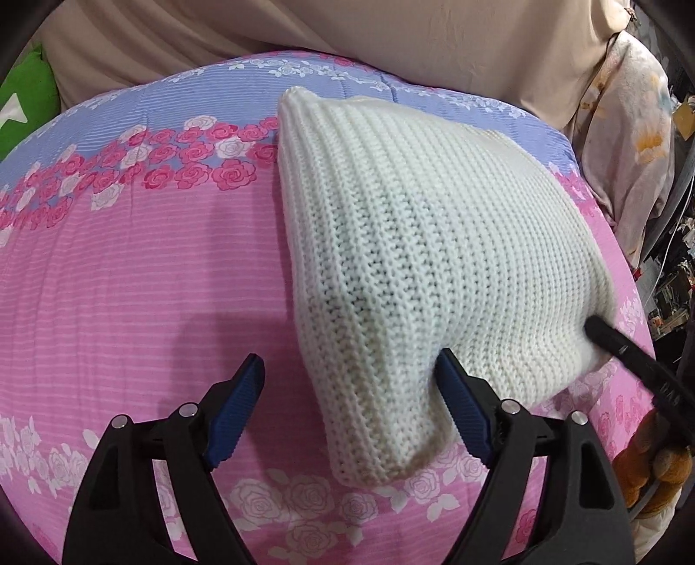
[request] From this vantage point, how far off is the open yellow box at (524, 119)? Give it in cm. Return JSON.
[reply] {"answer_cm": null}
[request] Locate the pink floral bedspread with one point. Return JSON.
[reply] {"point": [130, 270]}
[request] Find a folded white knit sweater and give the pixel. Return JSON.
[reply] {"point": [426, 244]}
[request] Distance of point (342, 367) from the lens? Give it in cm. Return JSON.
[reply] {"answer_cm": 10.0}
